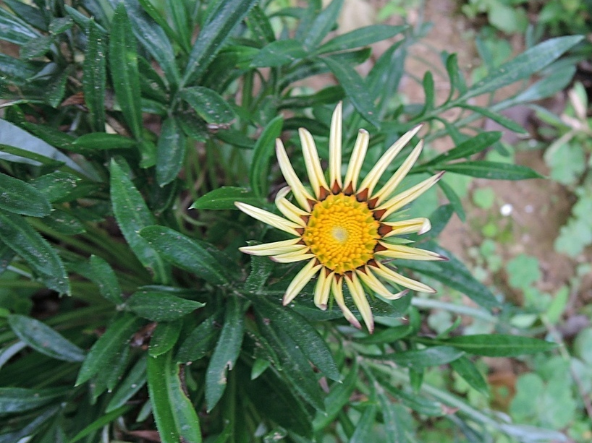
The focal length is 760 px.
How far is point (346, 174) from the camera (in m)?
0.255
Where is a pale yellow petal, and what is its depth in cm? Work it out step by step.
Location: (336, 147)
Opposite edges: (333, 187), (337, 104)
Apparent size = sqrt((337 - 333)^2 + (187 - 104)^2) = 83 px
Real size ≈ 2.8 cm
Depth = focal length * real size / apparent size = 760 * 2.8 / 83 = 25.6 cm
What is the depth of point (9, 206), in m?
0.244
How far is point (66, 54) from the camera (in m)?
0.280
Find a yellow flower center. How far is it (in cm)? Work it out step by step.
Location: (341, 233)
Opposite edges: (331, 195), (352, 269)
Apparent size = sqrt((352 - 331)^2 + (269 - 195)^2) = 77 px
Real size ≈ 2.6 cm
Depth = focal length * real size / apparent size = 760 * 2.6 / 77 = 25.7 cm
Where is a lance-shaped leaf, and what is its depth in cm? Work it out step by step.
Location: (125, 71)
Opposite edges: (118, 3), (134, 137)
Apparent size = sqrt((134 - 118)^2 + (137 - 3)^2) = 135 px
Real size ≈ 4.7 cm
Depth = focal length * real size / apparent size = 760 * 4.7 / 135 = 26.5 cm
